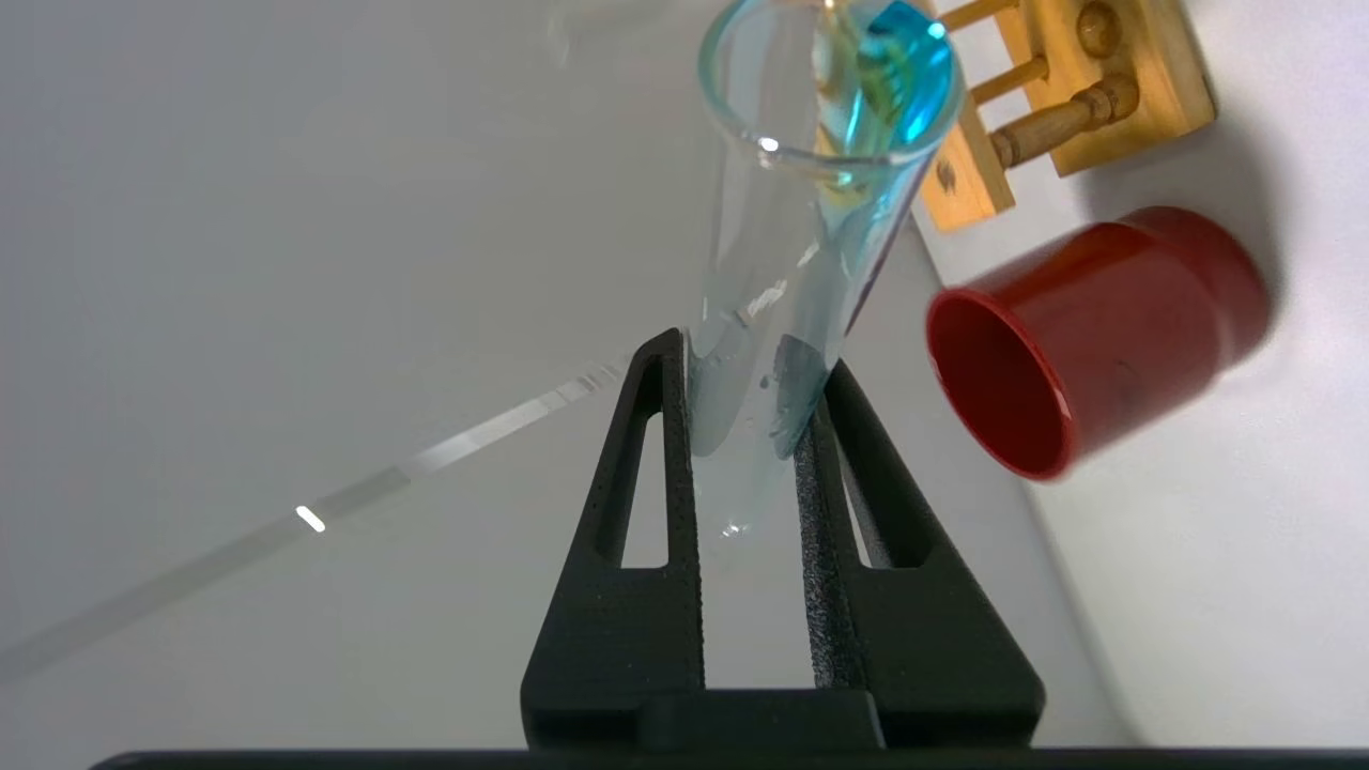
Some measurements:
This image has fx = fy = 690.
how wide is the red cup located at x=1090, y=330, more than 5 centimeters?
A) Yes B) No
A
